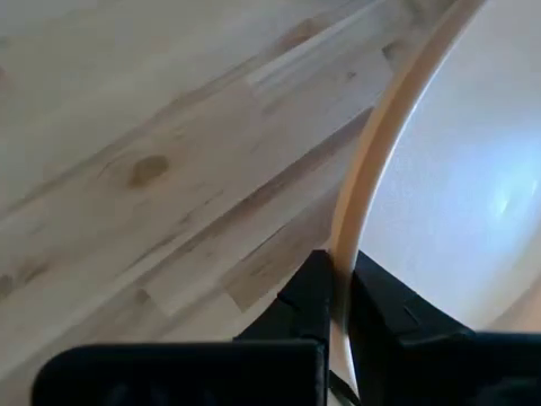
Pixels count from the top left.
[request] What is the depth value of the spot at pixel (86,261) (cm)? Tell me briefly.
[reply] That's 28.4cm.
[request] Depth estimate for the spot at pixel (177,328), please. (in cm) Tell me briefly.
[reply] Estimated at 31.8cm.
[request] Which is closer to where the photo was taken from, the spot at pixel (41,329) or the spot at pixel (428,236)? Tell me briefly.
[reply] The spot at pixel (428,236), it seems.
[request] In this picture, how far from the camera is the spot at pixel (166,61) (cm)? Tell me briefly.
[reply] It's about 29.0cm away.
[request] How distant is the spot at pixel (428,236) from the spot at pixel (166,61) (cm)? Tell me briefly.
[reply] Roughly 24.4cm.
